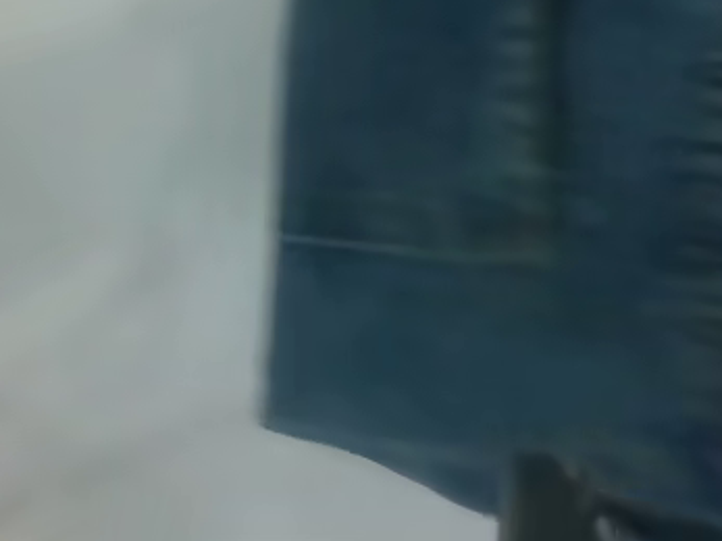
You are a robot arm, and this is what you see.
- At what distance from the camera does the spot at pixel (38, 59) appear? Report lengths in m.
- 0.406 metres
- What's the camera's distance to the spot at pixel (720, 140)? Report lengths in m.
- 0.324 metres
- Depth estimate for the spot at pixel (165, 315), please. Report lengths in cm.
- 38.6 centimetres
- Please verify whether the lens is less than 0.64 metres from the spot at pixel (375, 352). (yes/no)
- yes
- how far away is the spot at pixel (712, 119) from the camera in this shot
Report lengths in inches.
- 12.8 inches
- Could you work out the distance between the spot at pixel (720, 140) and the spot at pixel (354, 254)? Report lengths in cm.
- 10.3 centimetres
